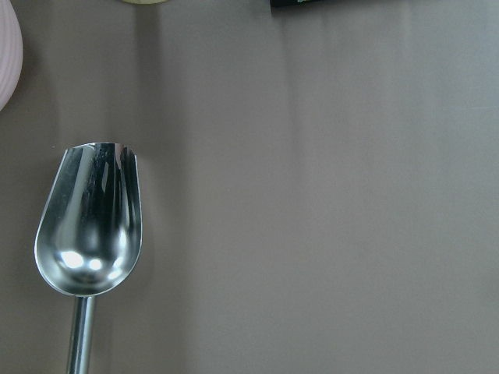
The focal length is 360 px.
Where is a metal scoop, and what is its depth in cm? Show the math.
Pixel: (89, 235)
Opposite edges: (36, 239), (130, 271)
Size in pixels = sqrt((130 - 36)^2 + (271 - 239)^2) = 99 px
Physical size ≈ 8.9 cm
Distance from the camera = focal length * physical size / size in pixels = 360 * 8.9 / 99 = 32.4 cm
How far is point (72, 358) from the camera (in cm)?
32.1
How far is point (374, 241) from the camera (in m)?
0.367
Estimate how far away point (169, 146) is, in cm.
36.6
